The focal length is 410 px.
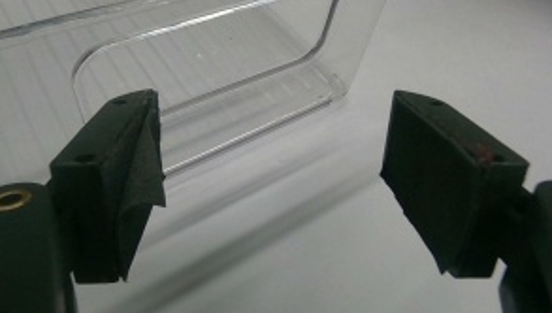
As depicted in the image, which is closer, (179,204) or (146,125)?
(146,125)

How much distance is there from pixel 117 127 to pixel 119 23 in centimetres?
2.5

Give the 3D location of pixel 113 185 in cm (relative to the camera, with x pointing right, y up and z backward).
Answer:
(-3.1, -0.6, -7.8)

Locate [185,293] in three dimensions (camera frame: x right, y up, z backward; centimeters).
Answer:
(-3.0, -4.5, -13.3)

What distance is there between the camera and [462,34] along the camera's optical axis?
248mm

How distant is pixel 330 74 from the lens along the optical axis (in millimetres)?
175

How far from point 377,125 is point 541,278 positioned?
0.415 feet

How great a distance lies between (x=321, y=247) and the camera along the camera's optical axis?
5.93 inches

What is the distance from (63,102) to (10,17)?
0.137m

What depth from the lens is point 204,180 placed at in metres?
0.159

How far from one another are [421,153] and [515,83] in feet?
0.551

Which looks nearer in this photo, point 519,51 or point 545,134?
point 545,134

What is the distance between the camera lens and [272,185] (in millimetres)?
163

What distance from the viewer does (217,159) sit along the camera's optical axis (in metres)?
0.166

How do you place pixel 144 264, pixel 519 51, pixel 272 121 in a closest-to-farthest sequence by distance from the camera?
pixel 144 264 → pixel 272 121 → pixel 519 51

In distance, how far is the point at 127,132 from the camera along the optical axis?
8.4cm

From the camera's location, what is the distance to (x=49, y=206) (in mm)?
69

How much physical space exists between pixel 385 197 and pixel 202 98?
0.291 feet

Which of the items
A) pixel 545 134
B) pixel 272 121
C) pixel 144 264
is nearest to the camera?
pixel 144 264

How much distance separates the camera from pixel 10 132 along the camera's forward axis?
9.6cm

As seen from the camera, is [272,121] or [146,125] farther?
[272,121]

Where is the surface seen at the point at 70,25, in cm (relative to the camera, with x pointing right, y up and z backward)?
(-4.4, 2.8, -8.4)
